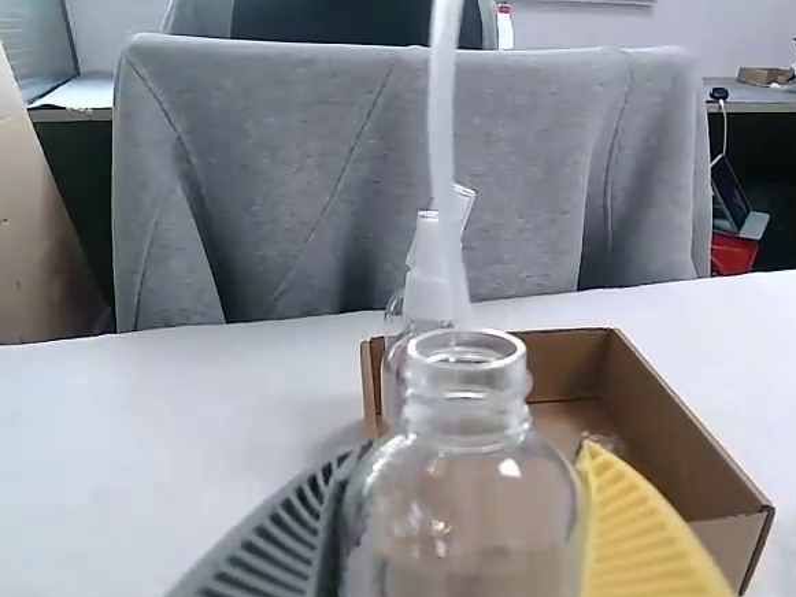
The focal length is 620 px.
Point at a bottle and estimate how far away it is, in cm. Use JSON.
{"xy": [463, 523], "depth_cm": 9.6}
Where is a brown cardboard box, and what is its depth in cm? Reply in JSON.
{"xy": [50, 297], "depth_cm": 136.5}
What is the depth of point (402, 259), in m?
0.502
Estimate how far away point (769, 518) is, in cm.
23.1
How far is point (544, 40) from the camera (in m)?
2.108
